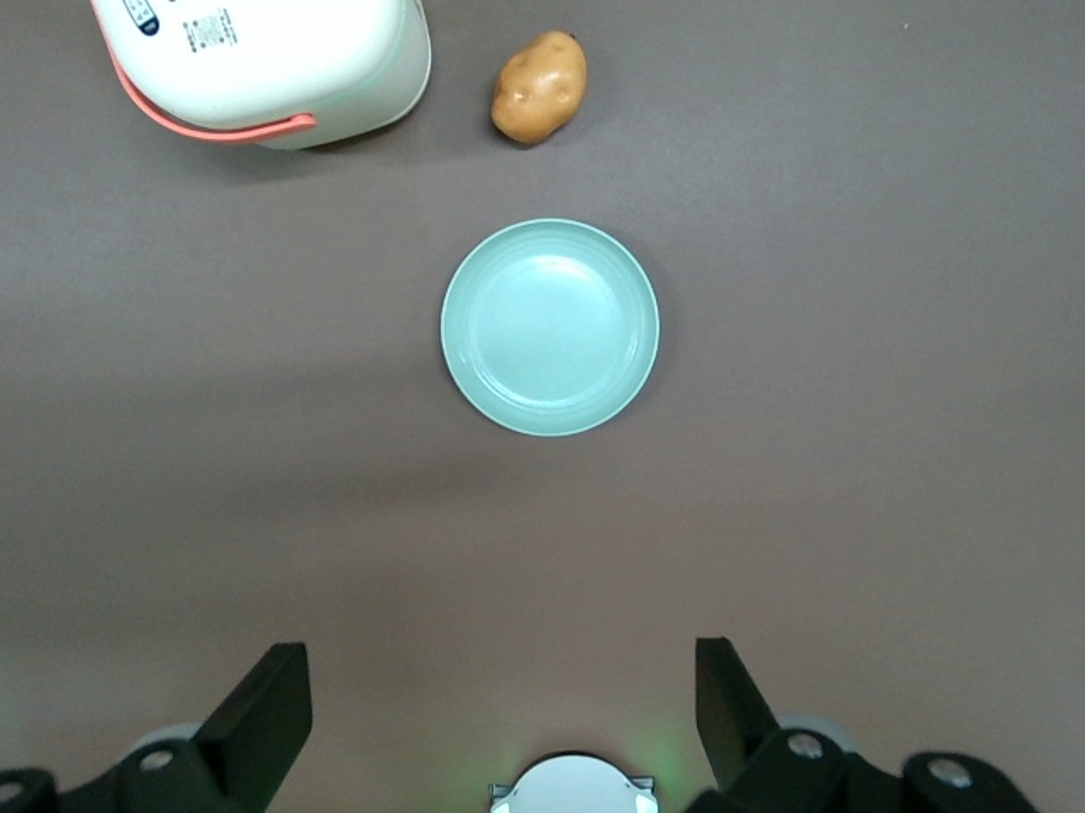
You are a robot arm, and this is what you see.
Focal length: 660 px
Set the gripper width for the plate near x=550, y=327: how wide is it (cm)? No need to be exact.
I'd estimate 20 centimetres.
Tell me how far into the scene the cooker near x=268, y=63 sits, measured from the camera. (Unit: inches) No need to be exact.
Roughly 16 inches.
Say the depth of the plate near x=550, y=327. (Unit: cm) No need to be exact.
62 centimetres from the camera.
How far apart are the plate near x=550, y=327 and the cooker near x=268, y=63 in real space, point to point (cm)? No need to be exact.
Close to 31 centimetres.
